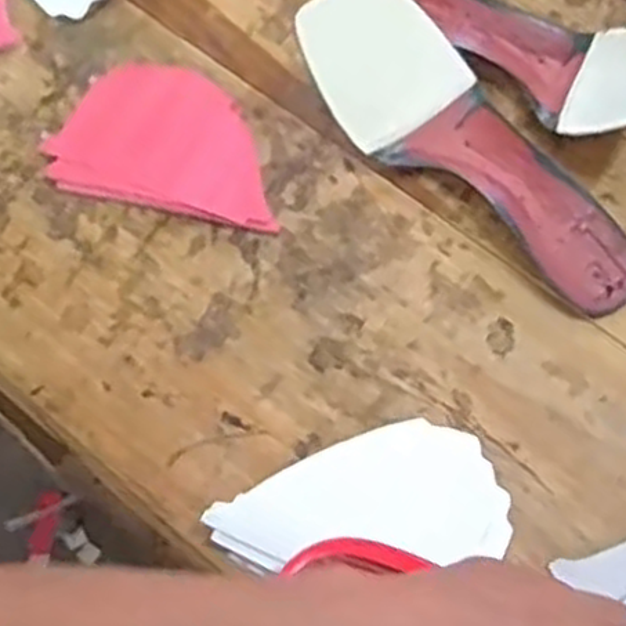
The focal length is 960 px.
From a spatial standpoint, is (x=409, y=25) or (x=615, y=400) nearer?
(x=615, y=400)

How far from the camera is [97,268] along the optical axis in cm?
57.0

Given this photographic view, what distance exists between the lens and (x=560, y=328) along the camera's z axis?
0.536 metres

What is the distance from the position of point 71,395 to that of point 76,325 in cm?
4.3

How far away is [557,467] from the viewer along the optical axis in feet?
1.636

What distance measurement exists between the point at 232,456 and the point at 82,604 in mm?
180

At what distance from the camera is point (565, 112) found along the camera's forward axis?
1.893ft

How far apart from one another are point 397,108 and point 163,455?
0.807 ft

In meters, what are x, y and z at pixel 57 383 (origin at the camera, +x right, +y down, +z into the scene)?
(-0.140, 0.039, 0.534)

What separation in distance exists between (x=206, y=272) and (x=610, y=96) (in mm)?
256

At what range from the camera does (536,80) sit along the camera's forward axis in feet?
1.961

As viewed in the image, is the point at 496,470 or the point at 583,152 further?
the point at 583,152

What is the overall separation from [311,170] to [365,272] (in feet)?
0.258

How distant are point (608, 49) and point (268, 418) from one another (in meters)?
0.311

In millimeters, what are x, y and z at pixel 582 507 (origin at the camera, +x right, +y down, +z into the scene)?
(141, 101, 489)

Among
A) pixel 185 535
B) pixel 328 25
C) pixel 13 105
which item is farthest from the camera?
pixel 13 105

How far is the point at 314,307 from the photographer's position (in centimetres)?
55.1

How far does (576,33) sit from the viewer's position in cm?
62.7

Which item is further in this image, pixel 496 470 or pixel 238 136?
pixel 238 136

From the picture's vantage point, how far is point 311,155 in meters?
0.600

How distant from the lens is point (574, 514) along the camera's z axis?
1.599ft

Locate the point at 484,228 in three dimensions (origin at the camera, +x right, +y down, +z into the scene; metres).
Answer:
(0.102, -0.050, 0.570)

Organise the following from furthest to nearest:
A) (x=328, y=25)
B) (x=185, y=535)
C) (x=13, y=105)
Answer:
(x=13, y=105) > (x=328, y=25) > (x=185, y=535)
